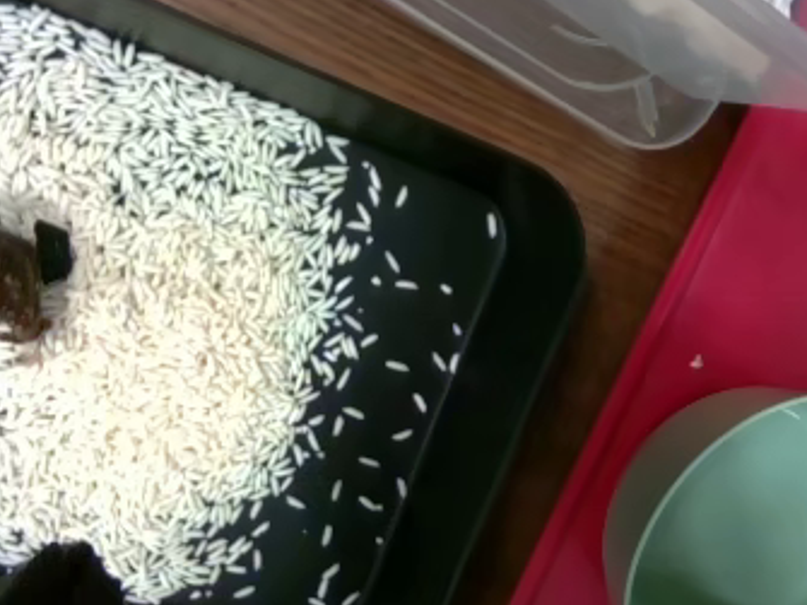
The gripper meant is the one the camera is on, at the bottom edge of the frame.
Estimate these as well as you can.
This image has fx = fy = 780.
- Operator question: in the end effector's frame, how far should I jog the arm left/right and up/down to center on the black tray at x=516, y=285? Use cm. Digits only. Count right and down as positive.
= [0.8, 2.5]
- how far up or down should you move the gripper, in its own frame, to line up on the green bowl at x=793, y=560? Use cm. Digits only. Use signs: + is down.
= 13.6
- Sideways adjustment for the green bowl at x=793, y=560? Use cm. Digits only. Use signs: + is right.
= 11.0
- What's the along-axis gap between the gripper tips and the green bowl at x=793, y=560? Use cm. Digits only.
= 14.4
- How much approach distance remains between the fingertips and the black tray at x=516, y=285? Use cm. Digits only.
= 14.3
